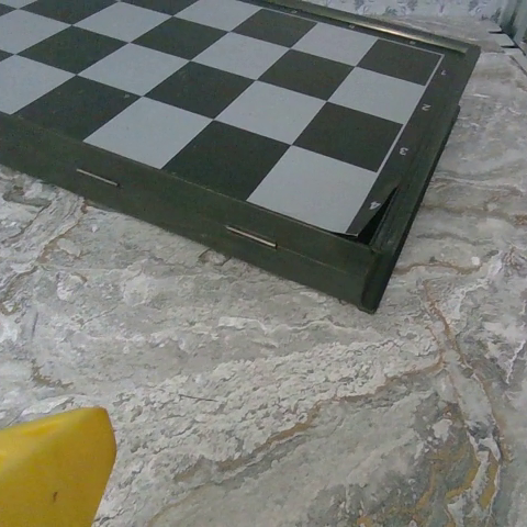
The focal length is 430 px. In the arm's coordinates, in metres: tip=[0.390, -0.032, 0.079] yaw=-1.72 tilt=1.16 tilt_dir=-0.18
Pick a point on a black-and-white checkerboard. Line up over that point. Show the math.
Black-and-white checkerboard: at (279, 109)
Going straight down, the gripper lands at: (314, 495)
Error right in the image: about -0.019 m
Error up in the image: about 0.156 m
Image right, in the arm's axes = (cos(yaw), sin(yaw)) = (cos(-1.72), sin(-1.72)) = (-0.149, -0.989)
Image up, in the arm's axes = (-sin(yaw), cos(yaw)) = (0.989, -0.149)
Move = error right * image right + error up * image up = -0.019 * (-0.149, -0.989) + 0.156 * (0.989, -0.149) = (0.157, -0.004) m
Target = tip + move = (0.390, -0.032) + (0.157, -0.004) = (0.547, -0.036) m
Distance to move = sqrt(0.157^2 + (-0.004)^2) = 0.157 m
Already lined up (within 0.02 m)? 0.157 >= 0.02, so no
